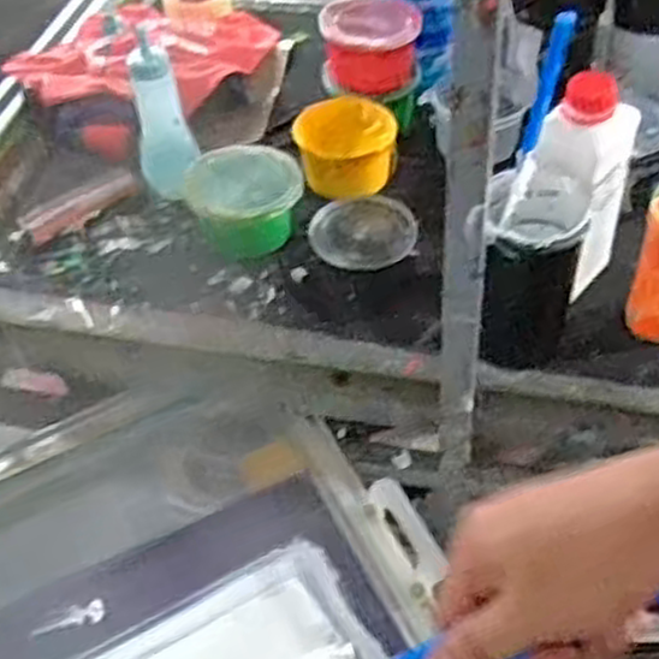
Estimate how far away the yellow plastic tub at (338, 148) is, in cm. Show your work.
Endpoints: (291, 134), (398, 134)
Actual span ≈ 12.0 cm
Span in pixels = 398 - 291 = 107 px
Focal length ≈ 910 px
Distance = focal length × actual span / span in pixels = 910 × 12.0 / 107 = 102.1 cm
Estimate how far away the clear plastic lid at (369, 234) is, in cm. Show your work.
Endpoints: (307, 233), (419, 233)
Actual span ≈ 12.3 cm
Span in pixels = 419 - 307 = 112 px
Distance = focal length × actual span / span in pixels = 910 × 12.3 / 112 = 99.9 cm
